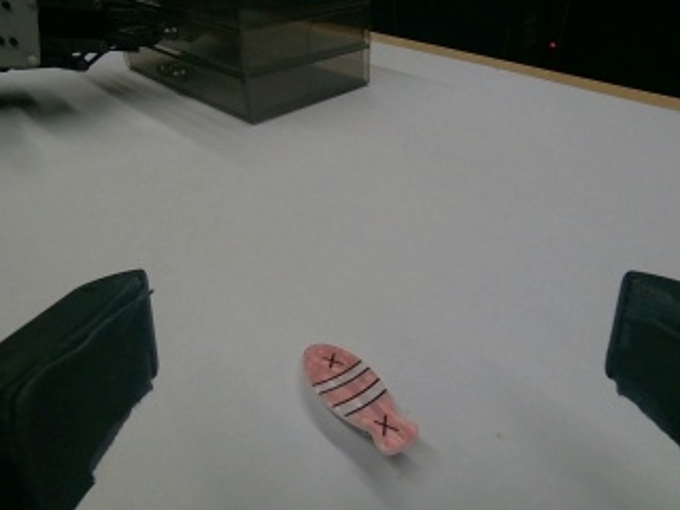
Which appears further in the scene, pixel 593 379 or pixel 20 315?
pixel 20 315

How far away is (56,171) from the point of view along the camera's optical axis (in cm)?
30.6

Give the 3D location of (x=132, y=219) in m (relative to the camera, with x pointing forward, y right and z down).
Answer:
(0.256, -0.115, -0.020)

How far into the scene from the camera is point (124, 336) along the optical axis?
7.4 cm

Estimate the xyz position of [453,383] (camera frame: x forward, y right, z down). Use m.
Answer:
(0.167, 0.041, 0.047)

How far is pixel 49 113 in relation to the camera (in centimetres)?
38.9

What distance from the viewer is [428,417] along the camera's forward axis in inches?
6.14

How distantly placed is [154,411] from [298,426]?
0.051 m

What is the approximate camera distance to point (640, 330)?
0.261 feet

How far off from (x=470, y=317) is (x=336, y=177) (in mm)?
136

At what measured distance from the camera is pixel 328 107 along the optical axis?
39.2cm

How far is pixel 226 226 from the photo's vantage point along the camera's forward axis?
0.249 m

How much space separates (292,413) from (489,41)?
1882mm

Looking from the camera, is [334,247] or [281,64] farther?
[281,64]

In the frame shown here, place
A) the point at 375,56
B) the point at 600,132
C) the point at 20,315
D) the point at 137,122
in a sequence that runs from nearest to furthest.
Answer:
the point at 20,315, the point at 600,132, the point at 137,122, the point at 375,56

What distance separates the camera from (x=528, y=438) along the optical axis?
5.87 inches

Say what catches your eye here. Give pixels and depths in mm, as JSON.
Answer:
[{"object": "fish", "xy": [360, 396], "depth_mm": 153}]

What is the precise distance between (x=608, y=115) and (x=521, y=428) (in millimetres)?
315
